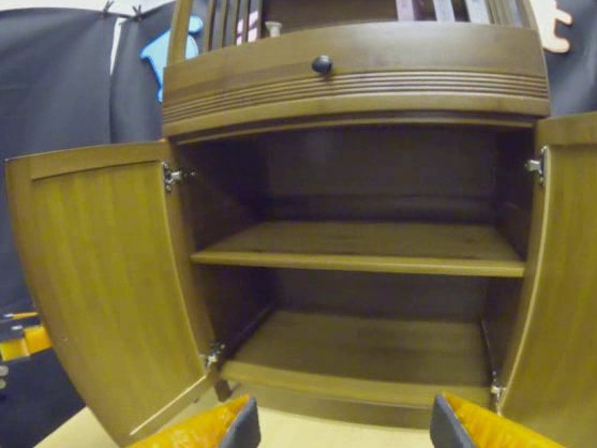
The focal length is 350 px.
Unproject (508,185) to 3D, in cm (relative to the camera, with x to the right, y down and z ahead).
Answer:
(36.9, -9.0, 52.6)

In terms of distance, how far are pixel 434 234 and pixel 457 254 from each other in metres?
0.121

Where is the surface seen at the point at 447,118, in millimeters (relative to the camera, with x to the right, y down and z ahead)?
(179, -157, 383)

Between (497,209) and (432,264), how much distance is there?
316mm

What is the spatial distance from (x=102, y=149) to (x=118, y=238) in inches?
5.85

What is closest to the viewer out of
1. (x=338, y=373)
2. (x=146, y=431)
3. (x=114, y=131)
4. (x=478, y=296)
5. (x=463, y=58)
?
(x=463, y=58)

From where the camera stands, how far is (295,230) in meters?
0.686

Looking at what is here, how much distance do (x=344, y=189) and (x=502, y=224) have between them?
38.3 centimetres

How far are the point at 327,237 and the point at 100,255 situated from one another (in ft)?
1.259

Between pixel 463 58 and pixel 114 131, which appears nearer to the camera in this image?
pixel 463 58

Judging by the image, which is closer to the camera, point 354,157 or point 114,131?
point 354,157

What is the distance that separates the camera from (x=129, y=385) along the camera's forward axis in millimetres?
449

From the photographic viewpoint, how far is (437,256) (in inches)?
18.04

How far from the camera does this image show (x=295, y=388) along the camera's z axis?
1.866 ft

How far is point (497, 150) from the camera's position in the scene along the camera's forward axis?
2.073 ft

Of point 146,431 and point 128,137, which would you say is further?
point 128,137

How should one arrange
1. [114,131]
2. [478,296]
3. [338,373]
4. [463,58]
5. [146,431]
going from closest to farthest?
[463,58] < [146,431] < [338,373] < [478,296] < [114,131]

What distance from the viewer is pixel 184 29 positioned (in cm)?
51.1

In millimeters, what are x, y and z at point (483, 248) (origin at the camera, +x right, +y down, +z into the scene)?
(292, 37, 483)

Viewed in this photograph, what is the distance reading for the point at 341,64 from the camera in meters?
0.415

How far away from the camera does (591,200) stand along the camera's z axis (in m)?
0.239

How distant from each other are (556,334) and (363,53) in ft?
1.541

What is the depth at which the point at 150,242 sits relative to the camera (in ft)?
1.657
